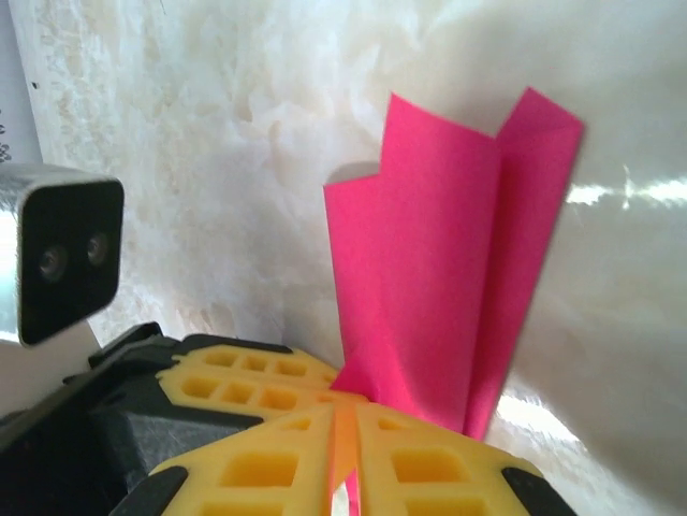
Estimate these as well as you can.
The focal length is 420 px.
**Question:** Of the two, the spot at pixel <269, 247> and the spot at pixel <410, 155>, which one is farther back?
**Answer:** spot at pixel <269, 247>

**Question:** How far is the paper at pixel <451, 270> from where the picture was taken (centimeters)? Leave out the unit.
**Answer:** 10.2

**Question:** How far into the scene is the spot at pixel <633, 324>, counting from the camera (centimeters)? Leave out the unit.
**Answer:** 7.7

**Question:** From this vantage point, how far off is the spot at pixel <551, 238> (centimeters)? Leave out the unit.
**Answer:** 8.5

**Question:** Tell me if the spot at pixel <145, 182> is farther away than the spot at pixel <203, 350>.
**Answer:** Yep.

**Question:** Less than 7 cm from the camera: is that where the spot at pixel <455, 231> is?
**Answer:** Nope.

